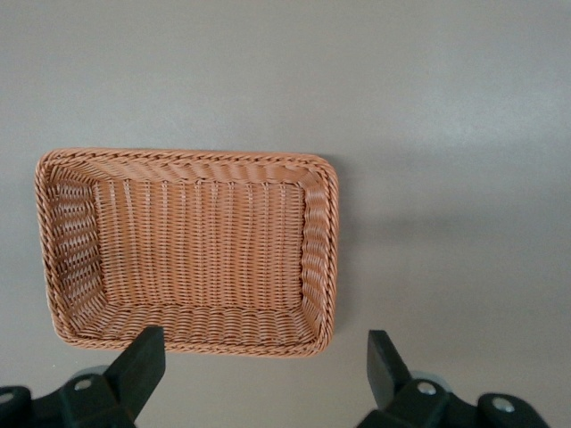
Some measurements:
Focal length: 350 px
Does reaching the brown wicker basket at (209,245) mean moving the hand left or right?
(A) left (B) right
A
